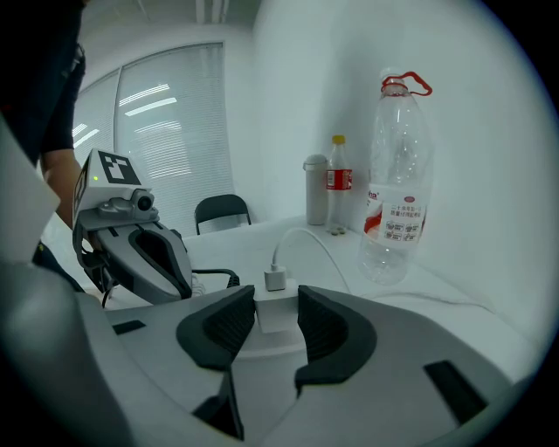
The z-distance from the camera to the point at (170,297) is 8.1 cm.
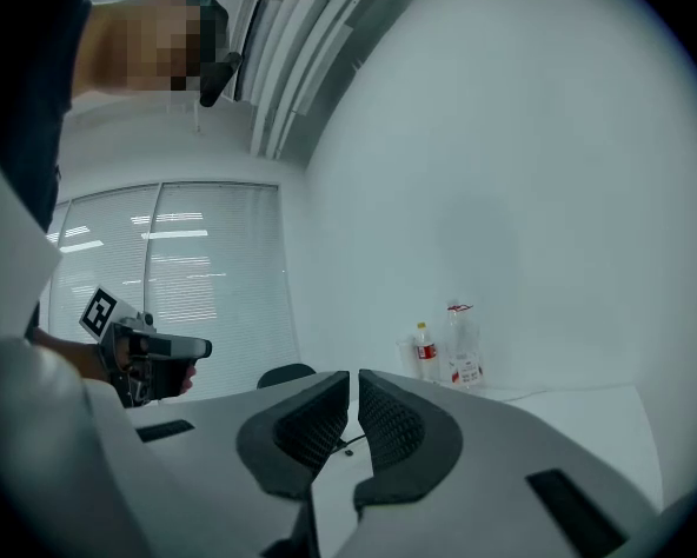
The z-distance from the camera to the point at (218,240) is 123.2 cm.
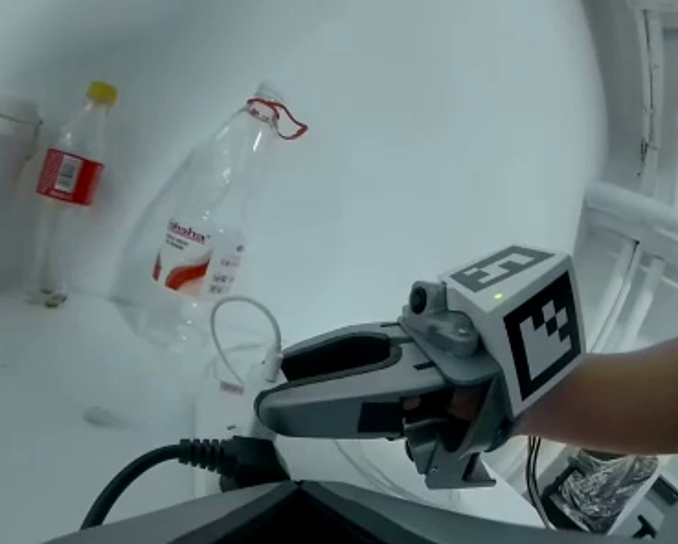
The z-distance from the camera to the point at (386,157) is 47.8 cm.
